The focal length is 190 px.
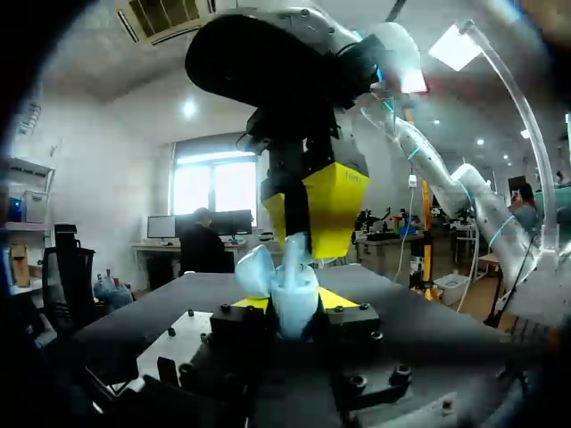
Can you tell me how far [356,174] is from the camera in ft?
0.234

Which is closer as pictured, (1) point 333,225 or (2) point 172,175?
(1) point 333,225

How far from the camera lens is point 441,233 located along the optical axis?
4.840 ft

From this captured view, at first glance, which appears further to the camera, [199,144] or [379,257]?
[199,144]

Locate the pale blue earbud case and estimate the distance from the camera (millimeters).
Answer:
[293,299], 84 millimeters

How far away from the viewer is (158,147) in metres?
2.582

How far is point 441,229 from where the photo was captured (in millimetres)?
1518

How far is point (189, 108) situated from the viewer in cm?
189.9

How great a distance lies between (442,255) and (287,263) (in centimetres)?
208.4

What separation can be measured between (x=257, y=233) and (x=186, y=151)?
6.377 ft

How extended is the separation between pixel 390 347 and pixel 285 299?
0.209 metres

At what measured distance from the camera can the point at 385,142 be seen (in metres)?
2.764

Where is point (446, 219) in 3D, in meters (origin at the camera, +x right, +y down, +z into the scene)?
(1.589, 0.018, 1.478)

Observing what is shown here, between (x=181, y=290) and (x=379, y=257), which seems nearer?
(x=181, y=290)

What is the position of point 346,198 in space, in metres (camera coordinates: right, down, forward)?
(0.021, -0.008, 0.073)

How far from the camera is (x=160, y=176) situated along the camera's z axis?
2597 millimetres

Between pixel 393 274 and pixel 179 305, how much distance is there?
1575mm

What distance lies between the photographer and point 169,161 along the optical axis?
265.3 centimetres
